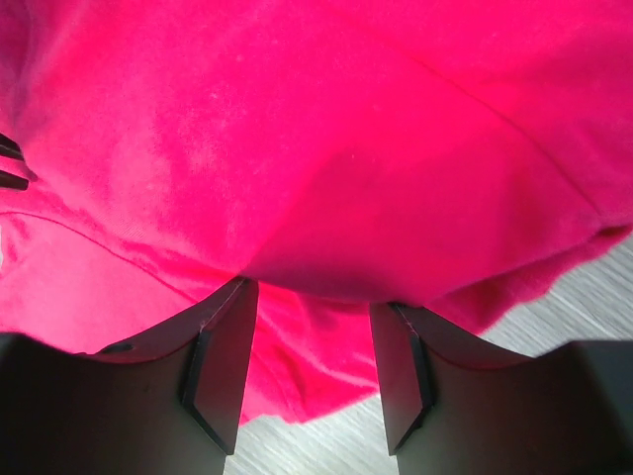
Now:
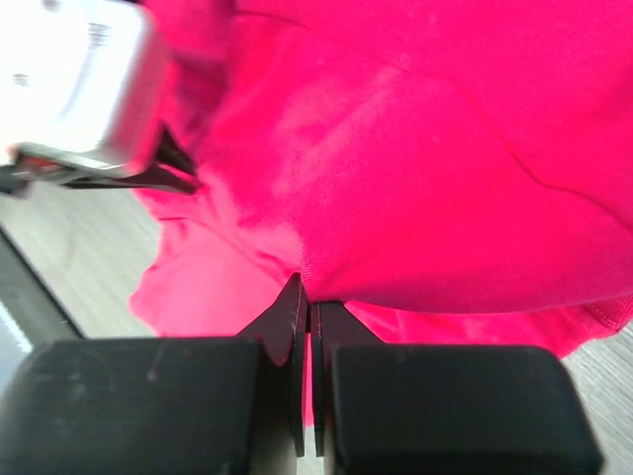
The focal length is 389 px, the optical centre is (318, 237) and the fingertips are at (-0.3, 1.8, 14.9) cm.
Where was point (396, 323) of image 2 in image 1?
[295, 309]
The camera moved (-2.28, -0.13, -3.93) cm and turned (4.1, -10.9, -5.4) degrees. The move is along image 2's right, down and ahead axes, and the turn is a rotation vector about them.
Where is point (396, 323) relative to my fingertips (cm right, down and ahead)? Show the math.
Match in image 1: (295, 309)
Lens distortion: small
With the camera's turn undone = (295, 309) rotated by (-4.1, 10.9, 5.4) degrees = (361, 340)
Shift in x = 361 - 396 = -35 px
Pixels from centre = 361 - 318 = 43 px
Depth = (focal length × move right - pixels from centre × move ahead) / shift = (389 × (-2.28) - 43 × (-3.93)) / (-35) = (-886.92 - (-168.99)) / (-35) = -717.93 / (-35) = 20.5 cm
Right of the camera = (x - centre x) × depth / focal length = (396 - 318) × 20.5 / 389 = 4.1 cm
Down from the camera = (y - centre y) × depth / focal length = (323 - 237) × 20.5 / 389 = 4.5 cm
From the fingertips = (right, down, depth) - fingertips = (4.1, 4.5, 20.5) - (-0.3, 1.8, 14.9) = (4.4, 2.7, 5.6) cm
Is that point where the fingertips would close? no
